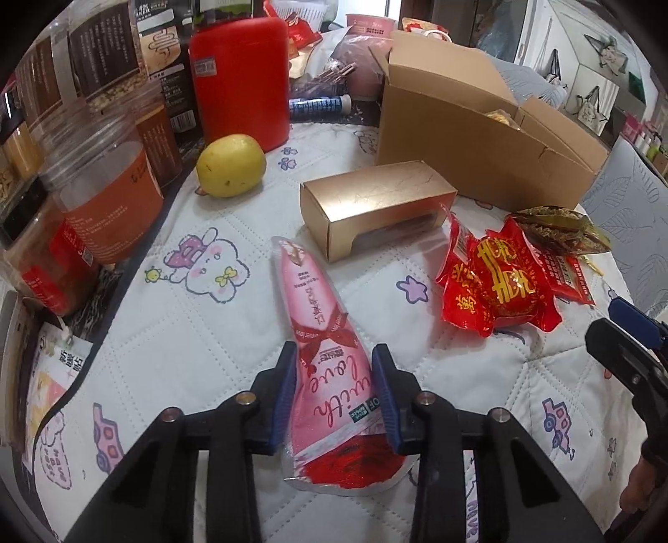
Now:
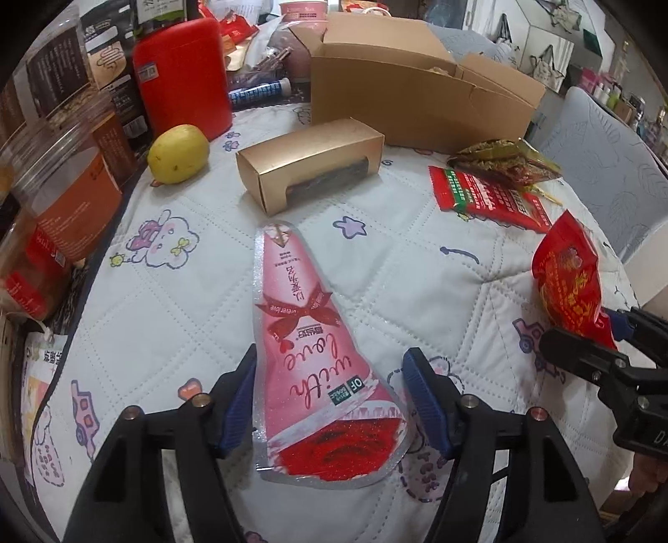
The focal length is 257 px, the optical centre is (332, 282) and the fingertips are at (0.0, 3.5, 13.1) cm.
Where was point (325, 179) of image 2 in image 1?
[391, 228]
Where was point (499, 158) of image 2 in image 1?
[559, 227]
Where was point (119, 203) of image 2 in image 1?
[159, 210]
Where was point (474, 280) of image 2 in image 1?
[518, 360]
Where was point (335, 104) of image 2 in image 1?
[405, 140]
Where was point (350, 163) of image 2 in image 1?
[419, 216]
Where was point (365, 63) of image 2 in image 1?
[435, 101]
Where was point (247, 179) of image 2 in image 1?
[309, 215]
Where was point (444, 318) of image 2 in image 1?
[486, 397]
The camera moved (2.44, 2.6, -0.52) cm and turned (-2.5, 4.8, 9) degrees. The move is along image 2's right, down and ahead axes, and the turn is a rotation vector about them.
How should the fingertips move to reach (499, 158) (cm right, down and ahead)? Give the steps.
Match in image 1: (559, 227)
Lens distortion: too large to triangulate
Depth by eye: about 16.0 cm
Right of the camera: about 13.7 cm
Down from the camera: about -10.3 cm
Offset = (right, down, depth) - fingertips = (13.7, -10.3, 16.0) - (0.0, 3.5, 13.1) = (13.7, -13.8, 2.9) cm
Between the fingers? no
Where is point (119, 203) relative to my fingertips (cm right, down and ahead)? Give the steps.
Match in image 1: (159, 210)
Lens distortion: too large to triangulate
Depth by eye: about 15.5 cm
Right of the camera: about -18.2 cm
Down from the camera: about -6.8 cm
Offset = (right, down, depth) - fingertips = (-18.2, -6.8, 15.5) - (0.0, 3.5, 13.1) = (-18.2, -10.3, 2.4) cm
Between the fingers? no
